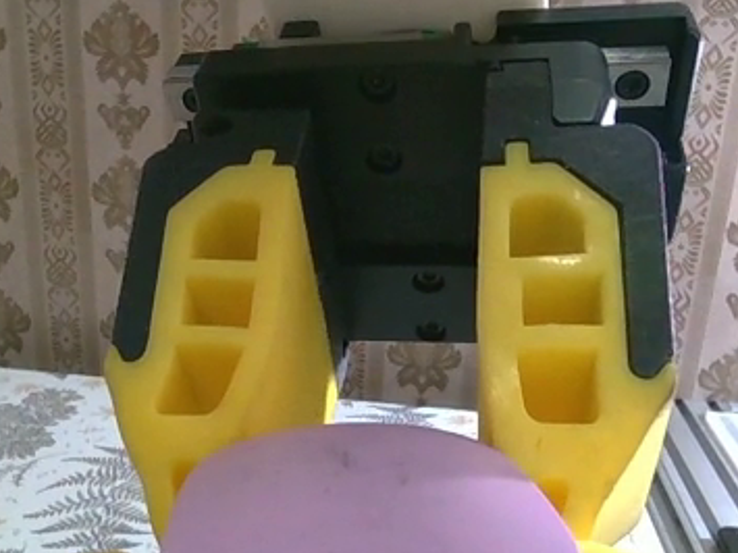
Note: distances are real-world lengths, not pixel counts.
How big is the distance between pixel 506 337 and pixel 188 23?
25.41 inches

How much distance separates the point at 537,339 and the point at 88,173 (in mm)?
693

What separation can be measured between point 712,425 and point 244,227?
0.663 meters

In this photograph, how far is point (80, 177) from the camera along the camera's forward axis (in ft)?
2.410

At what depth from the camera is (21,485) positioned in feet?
1.828

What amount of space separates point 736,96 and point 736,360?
23.2 centimetres

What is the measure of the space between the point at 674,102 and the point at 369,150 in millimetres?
54

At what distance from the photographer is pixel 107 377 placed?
114mm

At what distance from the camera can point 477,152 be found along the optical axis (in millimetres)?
145

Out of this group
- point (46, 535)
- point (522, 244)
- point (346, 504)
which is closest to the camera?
point (346, 504)

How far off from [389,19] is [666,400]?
0.087 metres

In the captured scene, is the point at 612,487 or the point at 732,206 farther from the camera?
the point at 732,206

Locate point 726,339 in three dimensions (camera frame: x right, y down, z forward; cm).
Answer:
(31.5, 5.6, 73.0)

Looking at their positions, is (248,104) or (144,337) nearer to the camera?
(144,337)

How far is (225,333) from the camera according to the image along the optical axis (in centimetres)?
11.4

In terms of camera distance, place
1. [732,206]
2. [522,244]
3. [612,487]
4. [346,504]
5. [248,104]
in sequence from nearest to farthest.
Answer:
[346,504] < [612,487] < [522,244] < [248,104] < [732,206]

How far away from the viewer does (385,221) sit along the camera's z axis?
0.157m

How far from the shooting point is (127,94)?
2.325ft

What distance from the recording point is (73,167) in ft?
2.402

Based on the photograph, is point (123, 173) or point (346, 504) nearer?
point (346, 504)

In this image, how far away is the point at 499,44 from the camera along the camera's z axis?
13.7 centimetres

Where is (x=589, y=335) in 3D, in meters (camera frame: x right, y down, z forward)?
(0.028, 0.008, 0.106)

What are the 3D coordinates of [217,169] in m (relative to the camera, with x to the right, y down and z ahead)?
(-0.025, -0.017, 0.130)
